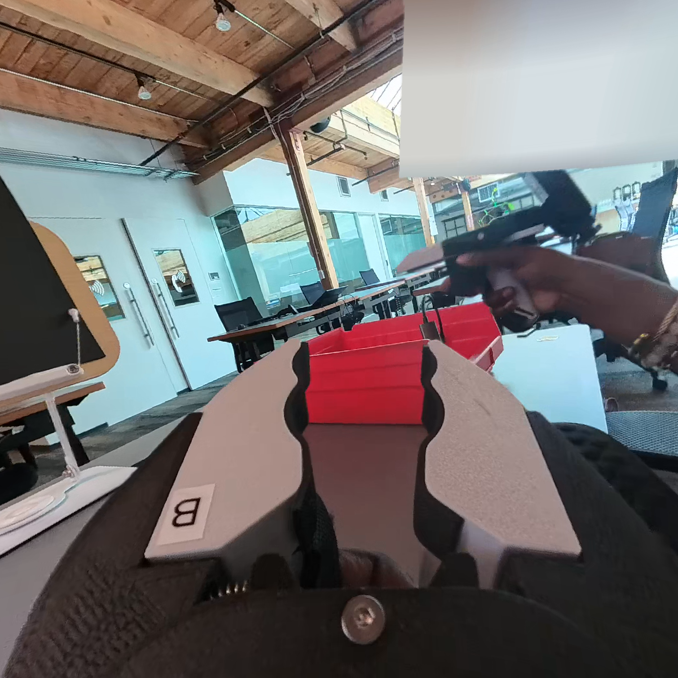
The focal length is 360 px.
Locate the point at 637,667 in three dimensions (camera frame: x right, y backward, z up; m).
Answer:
(0.038, -0.039, -0.042)

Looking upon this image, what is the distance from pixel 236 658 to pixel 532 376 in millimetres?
494

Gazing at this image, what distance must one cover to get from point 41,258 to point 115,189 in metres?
5.37

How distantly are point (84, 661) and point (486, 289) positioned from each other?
37.9 centimetres

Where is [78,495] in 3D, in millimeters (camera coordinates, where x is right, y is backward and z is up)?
(-337, -488, -210)

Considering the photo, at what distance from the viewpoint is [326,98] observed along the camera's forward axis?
4.60 m

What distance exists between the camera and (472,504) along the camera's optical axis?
0.07m

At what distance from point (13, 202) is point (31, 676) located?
0.68m

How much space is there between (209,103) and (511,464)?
19.652 ft

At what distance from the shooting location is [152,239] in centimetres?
532.9

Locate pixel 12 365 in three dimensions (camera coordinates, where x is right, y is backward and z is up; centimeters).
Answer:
(-38.3, -46.4, -3.7)

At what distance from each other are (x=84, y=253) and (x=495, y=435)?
5524 millimetres

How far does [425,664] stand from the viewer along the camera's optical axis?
0.133ft

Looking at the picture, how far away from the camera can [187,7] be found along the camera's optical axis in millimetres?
3545

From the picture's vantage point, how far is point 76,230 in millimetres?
4601

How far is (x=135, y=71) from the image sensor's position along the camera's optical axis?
163.25 inches

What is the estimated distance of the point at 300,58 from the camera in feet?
14.95

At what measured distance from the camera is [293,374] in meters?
0.12
